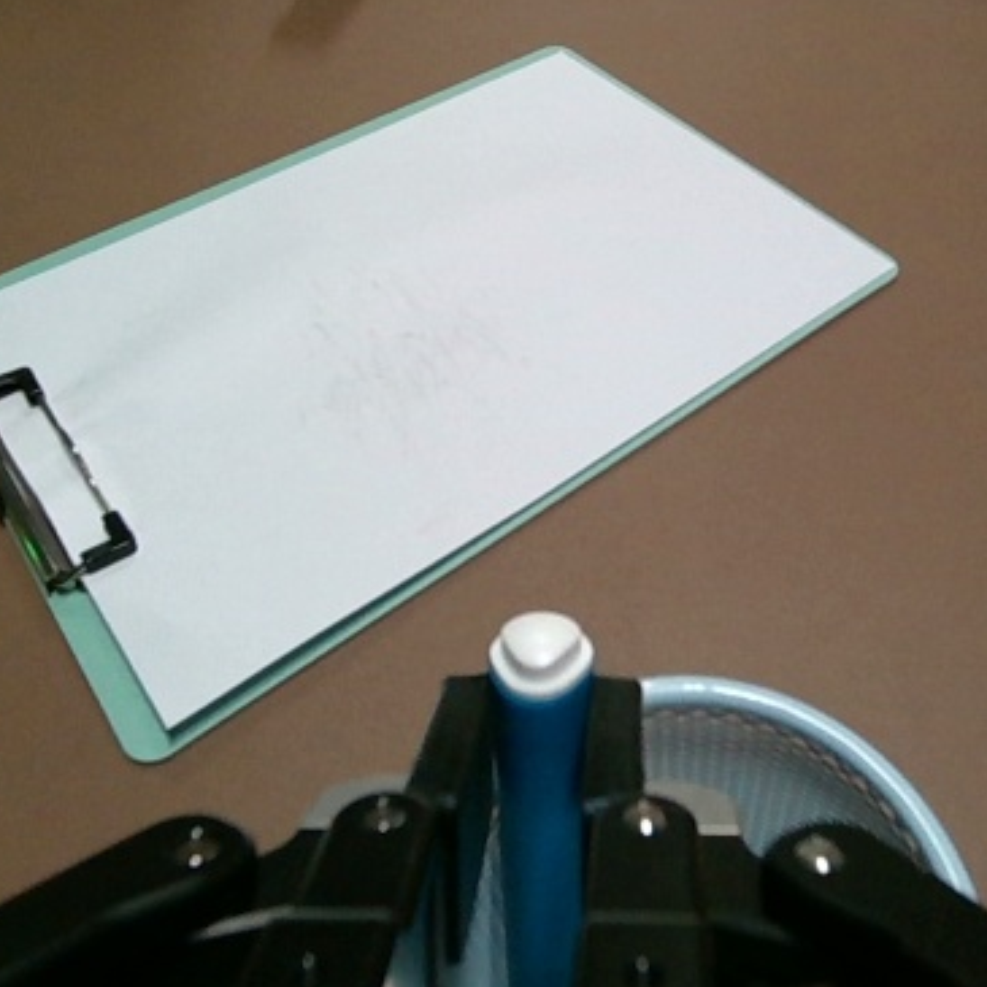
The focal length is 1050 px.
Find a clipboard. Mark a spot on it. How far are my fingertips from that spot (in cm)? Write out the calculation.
Where the fingertips would meet: pixel (546, 748), depth ≈ 16.4 cm
Clipboard: pixel (393, 352), depth ≈ 37.3 cm
Forward = object depth − fingertip depth = 37.3 − 16.4 = 20.9 cm
Right of the fingertips ≈ -6.8 cm
Down from the fingertips ≈ -6.5 cm
Total distance = √(forward² + right² + down²) = √(20.9² + (-6.8)² + (-6.5)²) = 22.9 cm
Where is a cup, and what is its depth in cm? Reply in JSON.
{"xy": [826, 782], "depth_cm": 18.5}
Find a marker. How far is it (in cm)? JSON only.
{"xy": [544, 782], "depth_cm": 14.8}
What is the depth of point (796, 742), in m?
0.184
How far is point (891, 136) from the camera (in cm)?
47.3
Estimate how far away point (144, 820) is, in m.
0.262
